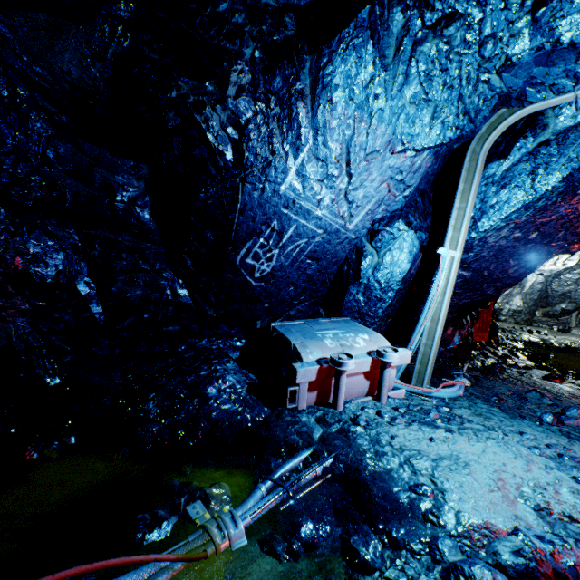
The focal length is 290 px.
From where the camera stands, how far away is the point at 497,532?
6.07 ft

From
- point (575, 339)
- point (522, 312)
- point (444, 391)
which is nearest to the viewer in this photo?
point (444, 391)

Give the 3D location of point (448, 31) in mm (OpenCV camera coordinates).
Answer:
(1443, -2361, 2646)

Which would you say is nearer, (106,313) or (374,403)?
(374,403)

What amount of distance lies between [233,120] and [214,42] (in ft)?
2.13

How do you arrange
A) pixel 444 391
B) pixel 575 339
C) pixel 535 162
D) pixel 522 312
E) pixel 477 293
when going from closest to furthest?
pixel 535 162, pixel 444 391, pixel 477 293, pixel 575 339, pixel 522 312

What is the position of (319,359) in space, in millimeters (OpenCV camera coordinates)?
(336, 791, 3309)

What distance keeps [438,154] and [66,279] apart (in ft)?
16.4

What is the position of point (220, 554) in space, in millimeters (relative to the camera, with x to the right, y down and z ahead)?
(-378, 1442, 1583)

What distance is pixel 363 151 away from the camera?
3494 mm

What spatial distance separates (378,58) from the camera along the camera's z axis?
2895mm

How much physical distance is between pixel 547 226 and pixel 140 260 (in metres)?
5.60

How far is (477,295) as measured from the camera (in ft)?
16.5

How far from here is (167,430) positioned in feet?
8.27

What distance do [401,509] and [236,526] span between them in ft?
3.67

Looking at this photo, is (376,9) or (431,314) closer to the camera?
(376,9)

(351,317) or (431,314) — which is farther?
(351,317)

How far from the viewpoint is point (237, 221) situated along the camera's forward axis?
3631 mm

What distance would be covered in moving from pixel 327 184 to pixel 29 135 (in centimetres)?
342

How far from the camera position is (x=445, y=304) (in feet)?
12.6

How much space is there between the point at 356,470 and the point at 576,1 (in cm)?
426

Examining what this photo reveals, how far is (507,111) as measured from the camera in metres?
3.47

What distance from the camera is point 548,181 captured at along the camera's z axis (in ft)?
11.1
